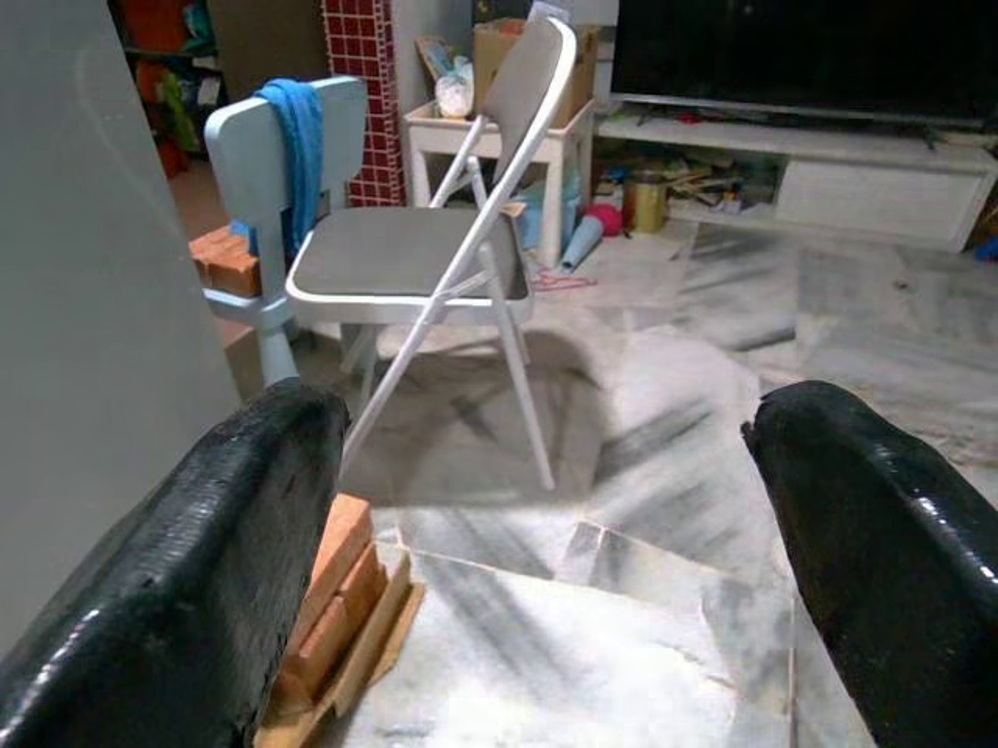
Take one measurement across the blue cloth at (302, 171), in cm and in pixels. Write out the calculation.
Physical size ≈ 24.0 cm
Endpoints: (285, 80), (313, 227)
Apparent size = √((313 − 285)² + (227 − 80)²) = 150 px
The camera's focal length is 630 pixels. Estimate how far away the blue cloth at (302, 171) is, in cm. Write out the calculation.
Depth = focal length × physical size ÷ apparent size = 630 × 24.0 ÷ 150 = 100.8 cm
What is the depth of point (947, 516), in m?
0.064
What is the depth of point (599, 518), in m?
1.108
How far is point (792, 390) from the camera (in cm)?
9.4
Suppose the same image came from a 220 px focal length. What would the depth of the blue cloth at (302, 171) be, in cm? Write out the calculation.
Depth = focal length × physical size ÷ apparent size = 220 × 24.0 ÷ 150 = 35.2 cm
